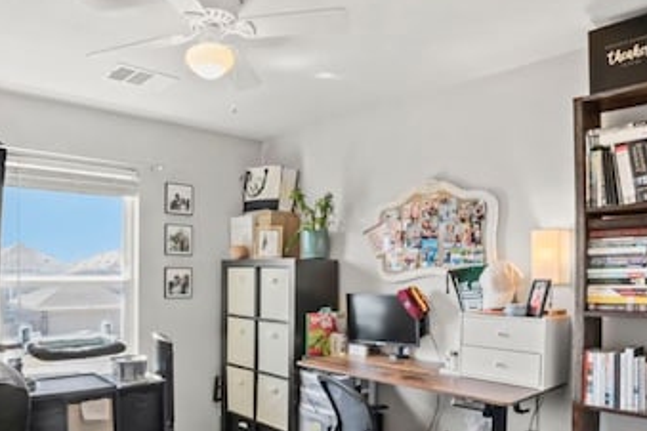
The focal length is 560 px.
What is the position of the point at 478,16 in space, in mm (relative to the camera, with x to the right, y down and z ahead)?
(617, -805, 2438)

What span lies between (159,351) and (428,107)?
7.36ft

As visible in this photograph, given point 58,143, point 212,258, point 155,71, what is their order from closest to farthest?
point 155,71 < point 58,143 < point 212,258

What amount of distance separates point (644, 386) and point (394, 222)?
5.38ft

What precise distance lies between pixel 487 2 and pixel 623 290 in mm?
1254

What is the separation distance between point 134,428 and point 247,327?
1.03 metres

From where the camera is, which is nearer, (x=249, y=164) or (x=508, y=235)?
(x=508, y=235)

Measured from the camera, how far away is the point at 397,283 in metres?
3.49

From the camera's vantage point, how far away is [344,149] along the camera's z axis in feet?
12.8

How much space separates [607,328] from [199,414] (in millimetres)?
2719

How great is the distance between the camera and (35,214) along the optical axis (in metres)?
3.35

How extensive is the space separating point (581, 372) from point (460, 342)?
0.64 meters

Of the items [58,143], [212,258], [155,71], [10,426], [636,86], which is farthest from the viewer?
[212,258]

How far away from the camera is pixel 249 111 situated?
3.73m

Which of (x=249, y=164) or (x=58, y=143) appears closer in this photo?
(x=58, y=143)

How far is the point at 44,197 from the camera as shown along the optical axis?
3.39 m

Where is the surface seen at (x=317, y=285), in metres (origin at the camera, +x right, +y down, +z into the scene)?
(-0.05, 0.46, 3.67)

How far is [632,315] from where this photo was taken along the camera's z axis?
2.29 metres

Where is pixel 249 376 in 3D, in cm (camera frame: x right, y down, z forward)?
(-53, 113, 379)

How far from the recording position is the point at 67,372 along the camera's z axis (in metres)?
3.34

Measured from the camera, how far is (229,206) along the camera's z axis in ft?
14.0

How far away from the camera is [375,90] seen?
11.2 ft

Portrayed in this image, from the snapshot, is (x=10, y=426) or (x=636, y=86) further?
(x=636, y=86)
